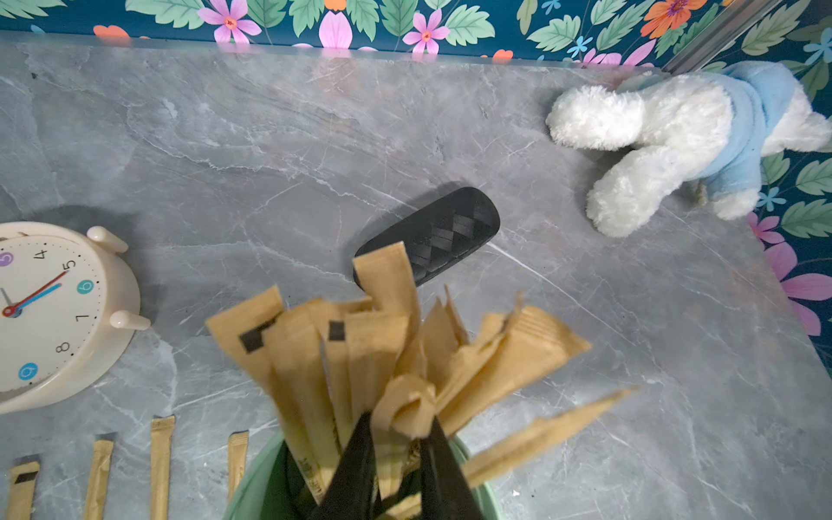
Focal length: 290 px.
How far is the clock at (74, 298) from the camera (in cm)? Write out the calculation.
Physical span ~ 11.2 cm
Endpoints: (74, 232), (74, 393)
Span in the image = 393 - 232 = 161 px
Distance from the camera = focal length * physical span / span in the image = 290 * 11.2 / 161 = 20.2 cm
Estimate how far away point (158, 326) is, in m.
0.242
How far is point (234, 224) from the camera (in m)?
0.279
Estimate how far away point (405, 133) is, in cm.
35.2
